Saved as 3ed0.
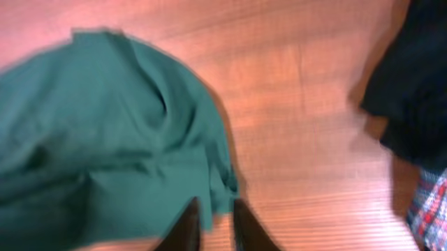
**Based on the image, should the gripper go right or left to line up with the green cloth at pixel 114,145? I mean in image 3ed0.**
Left

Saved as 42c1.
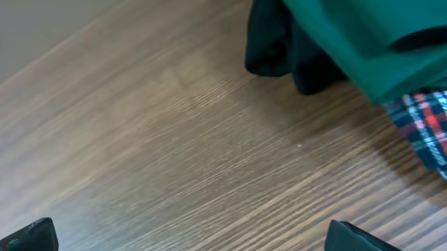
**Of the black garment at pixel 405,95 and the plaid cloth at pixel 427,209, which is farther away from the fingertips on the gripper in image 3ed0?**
The plaid cloth

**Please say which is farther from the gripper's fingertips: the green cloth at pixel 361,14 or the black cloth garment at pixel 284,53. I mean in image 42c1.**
The black cloth garment

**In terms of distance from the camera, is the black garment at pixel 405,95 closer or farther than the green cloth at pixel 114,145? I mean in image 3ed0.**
Closer

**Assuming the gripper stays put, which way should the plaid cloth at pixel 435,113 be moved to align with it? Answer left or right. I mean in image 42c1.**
Left

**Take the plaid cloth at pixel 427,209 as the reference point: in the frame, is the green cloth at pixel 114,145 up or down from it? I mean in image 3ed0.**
Up

